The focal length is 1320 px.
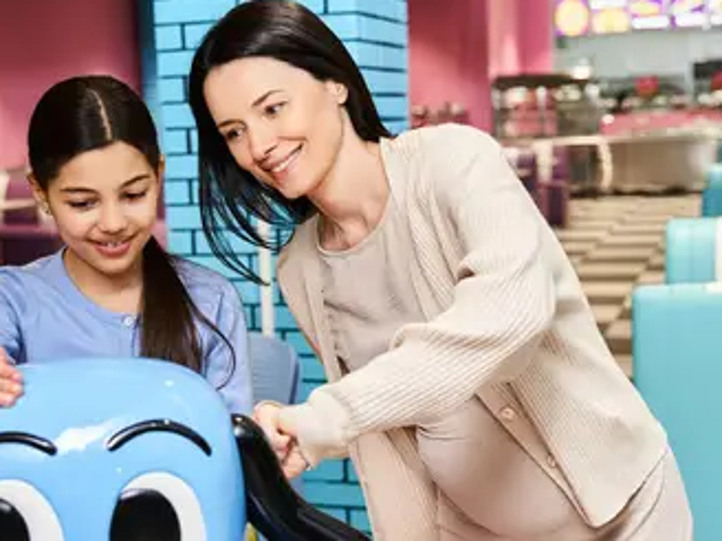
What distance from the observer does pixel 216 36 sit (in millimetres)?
1384

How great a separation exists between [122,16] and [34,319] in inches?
455

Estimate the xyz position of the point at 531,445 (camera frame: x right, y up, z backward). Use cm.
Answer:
(19, -19, -147)

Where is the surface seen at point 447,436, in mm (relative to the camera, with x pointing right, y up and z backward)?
(100, -191, -1517)

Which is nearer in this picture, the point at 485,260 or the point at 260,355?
the point at 485,260

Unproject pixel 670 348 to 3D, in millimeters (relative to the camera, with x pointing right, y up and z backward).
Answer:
(698, -177, -2990)

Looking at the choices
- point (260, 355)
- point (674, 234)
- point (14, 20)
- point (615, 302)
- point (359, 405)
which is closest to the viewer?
point (359, 405)

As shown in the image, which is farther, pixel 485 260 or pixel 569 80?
pixel 569 80

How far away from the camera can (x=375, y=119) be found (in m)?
1.52

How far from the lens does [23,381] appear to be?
1.21m

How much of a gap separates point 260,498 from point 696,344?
6.48 ft

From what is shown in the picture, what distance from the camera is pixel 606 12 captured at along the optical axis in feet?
62.2

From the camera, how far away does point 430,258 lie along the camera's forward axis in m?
1.41

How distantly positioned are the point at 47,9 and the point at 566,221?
4842 mm

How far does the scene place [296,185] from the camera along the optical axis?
1398mm

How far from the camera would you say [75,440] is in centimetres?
115

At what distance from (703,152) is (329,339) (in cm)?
1321

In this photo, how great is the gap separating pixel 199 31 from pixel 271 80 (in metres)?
1.64

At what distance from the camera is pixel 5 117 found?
35.3 ft

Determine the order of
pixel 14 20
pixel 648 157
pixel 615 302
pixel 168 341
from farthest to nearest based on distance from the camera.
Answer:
pixel 648 157, pixel 14 20, pixel 615 302, pixel 168 341

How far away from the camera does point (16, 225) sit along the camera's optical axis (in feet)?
26.1

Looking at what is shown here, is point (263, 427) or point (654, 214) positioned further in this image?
point (654, 214)

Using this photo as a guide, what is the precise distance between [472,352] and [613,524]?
0.46m
